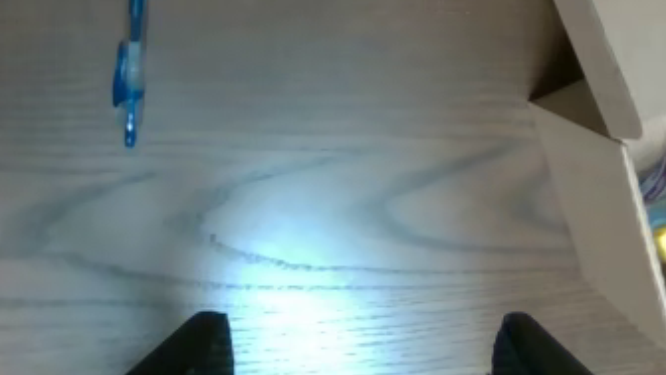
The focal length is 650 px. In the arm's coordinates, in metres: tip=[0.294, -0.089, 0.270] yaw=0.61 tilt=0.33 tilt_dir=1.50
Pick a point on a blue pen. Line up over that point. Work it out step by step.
Blue pen: at (129, 90)
Spot straight below the gripper: (251, 77)
Offset right in the picture ≈ -0.065 m
Offset up in the picture ≈ -0.004 m
Picture right, in the arm's axes = (cos(yaw), sin(yaw)) = (cos(0.61), sin(0.61)) = (0.820, 0.573)
Picture up, in the arm's axes = (-sin(yaw), cos(yaw)) = (-0.573, 0.820)
Move = offset right × picture right + offset up × picture up = -0.065 × (0.820, 0.573) + (-0.004) × (-0.573, 0.820) = (-0.051, -0.041) m
Goal = tip + move = (0.294, -0.089) + (-0.051, -0.041) = (0.243, -0.130) m
Length of the move = √((-0.051)² + (-0.041)²) = 0.065 m
Already lined up (within 0.02 m)? 0.065 ≥ 0.02, so no
